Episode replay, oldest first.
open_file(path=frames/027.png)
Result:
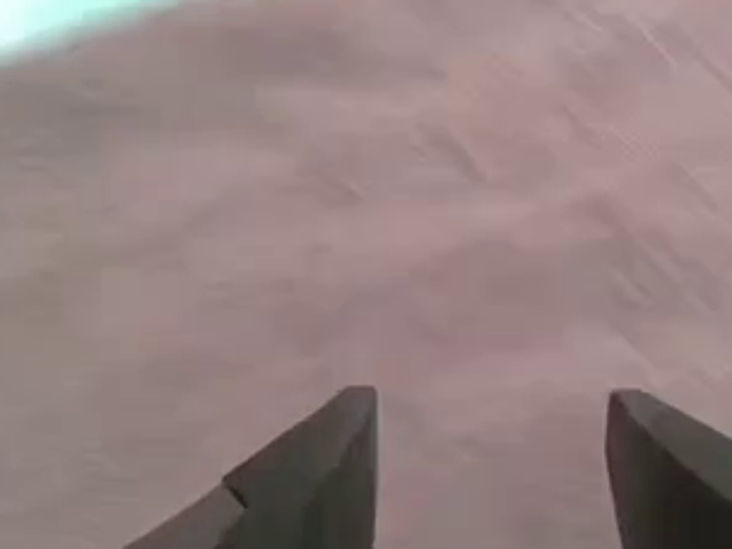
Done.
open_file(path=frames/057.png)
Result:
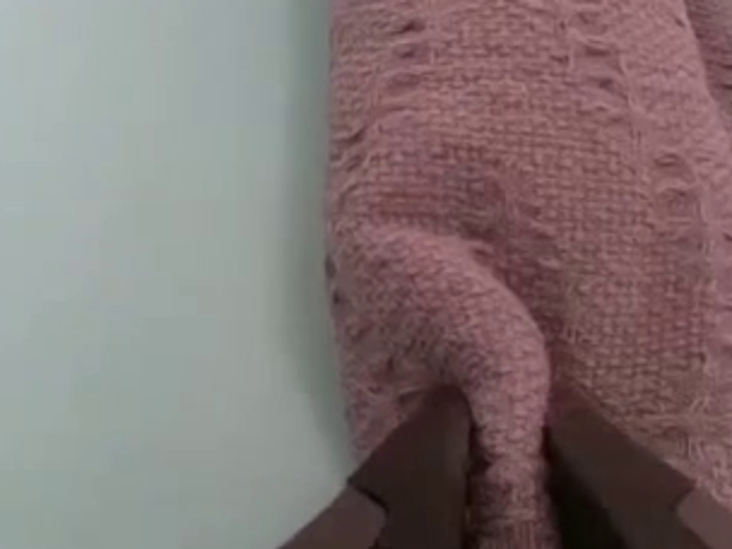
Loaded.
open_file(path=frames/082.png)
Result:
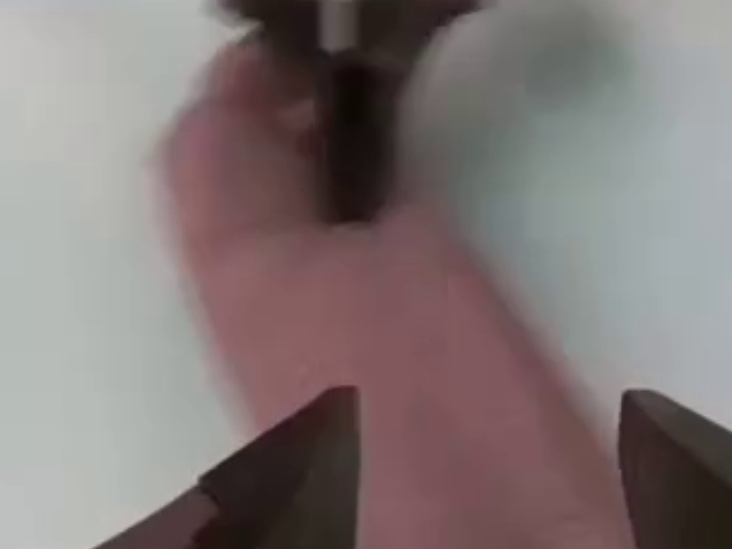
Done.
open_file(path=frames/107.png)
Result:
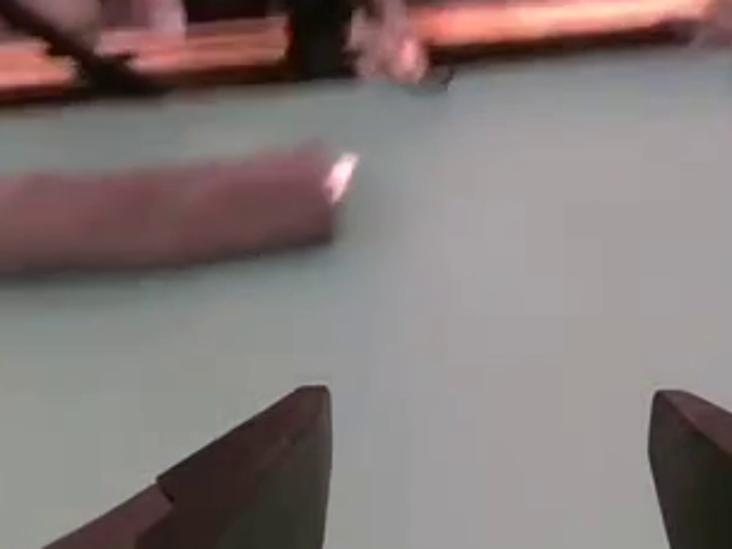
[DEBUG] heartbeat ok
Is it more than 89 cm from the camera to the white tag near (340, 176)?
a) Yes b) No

b

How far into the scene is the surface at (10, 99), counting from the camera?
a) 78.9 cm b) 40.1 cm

a

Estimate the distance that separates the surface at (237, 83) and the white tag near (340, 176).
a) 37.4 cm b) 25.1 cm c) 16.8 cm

b

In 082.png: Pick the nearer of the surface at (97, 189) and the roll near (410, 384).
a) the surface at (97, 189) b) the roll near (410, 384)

b

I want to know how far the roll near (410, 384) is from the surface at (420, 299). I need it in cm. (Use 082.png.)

2.8 cm

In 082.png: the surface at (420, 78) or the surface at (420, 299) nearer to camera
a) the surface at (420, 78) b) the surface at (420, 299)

b

